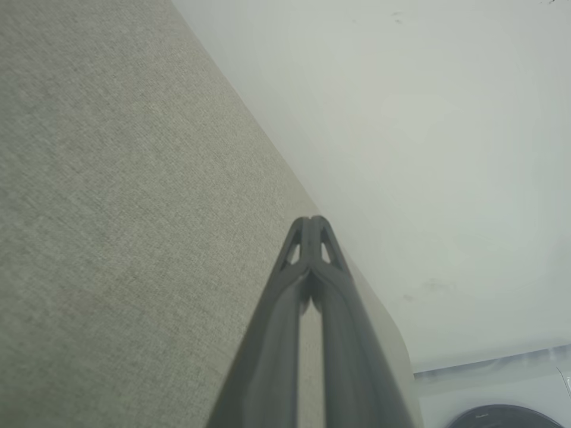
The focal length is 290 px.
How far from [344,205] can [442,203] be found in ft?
0.766

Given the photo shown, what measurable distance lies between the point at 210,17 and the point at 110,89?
417mm

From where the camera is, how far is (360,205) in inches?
27.29

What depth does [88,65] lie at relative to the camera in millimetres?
201

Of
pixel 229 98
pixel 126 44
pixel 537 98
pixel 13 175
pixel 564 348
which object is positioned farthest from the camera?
pixel 564 348

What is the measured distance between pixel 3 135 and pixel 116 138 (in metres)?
0.057

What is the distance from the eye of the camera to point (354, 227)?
0.734m

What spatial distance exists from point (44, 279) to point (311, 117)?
53.1 centimetres

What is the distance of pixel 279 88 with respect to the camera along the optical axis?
57.3 centimetres

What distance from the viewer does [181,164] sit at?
9.30 inches

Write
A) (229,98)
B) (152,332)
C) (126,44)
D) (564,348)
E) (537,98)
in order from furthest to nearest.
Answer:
(564,348)
(537,98)
(229,98)
(126,44)
(152,332)

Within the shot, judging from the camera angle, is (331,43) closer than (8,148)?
No

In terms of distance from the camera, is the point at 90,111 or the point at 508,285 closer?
the point at 90,111

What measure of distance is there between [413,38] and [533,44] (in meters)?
0.217

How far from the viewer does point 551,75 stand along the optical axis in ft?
1.519

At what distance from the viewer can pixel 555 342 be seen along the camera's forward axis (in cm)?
87.1

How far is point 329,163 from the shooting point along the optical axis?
64.4cm

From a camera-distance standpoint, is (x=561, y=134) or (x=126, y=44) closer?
(x=126, y=44)

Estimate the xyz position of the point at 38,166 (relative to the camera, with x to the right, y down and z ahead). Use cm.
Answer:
(-12.3, -2.4, 15.6)

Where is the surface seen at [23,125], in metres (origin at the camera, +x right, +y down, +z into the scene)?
(-0.132, -0.045, 0.156)

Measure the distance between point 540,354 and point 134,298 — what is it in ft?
4.180

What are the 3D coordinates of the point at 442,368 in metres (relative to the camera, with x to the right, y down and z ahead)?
(0.603, 0.600, 1.061)

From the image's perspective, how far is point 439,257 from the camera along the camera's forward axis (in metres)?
0.746
